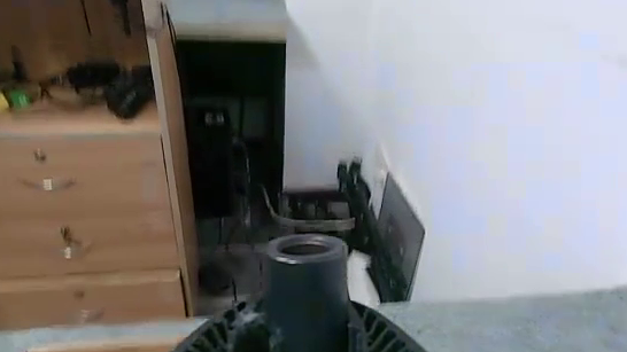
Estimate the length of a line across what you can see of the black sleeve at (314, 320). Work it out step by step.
Physical size ≈ 1.9 cm
Endpoints: (266, 320), (348, 320)
Apparent size = 348 − 266 = 82 px
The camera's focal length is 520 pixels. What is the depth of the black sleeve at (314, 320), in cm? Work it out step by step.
Depth = focal length × physical size / apparent size = 520 × 1.9 / 82 = 12.0 cm
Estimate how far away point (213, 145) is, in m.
1.516
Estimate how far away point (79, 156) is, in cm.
107.0
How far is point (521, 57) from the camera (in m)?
0.740
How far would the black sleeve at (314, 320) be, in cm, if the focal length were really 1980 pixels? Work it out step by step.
Depth = focal length × physical size / apparent size = 1980 × 1.9 / 82 = 45.9 cm
